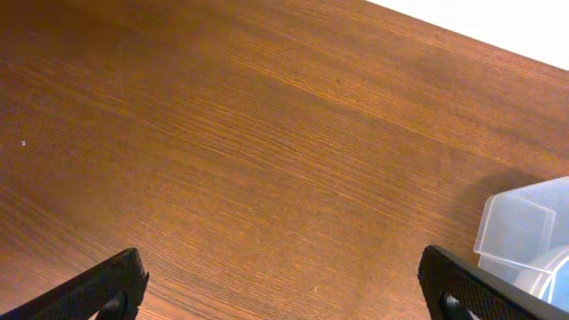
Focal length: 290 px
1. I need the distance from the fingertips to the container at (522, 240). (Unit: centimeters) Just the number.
33.7
